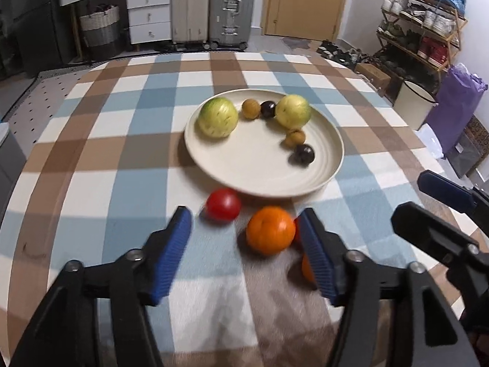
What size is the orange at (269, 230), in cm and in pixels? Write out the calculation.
Physical size: about 4.0 cm
Opposite edges: (249, 220), (292, 241)
Size in the image = sqrt((292 - 249)^2 + (241 - 220)^2) = 48 px
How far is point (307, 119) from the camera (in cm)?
29.4
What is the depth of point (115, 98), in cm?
34.7
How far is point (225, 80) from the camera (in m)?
0.418
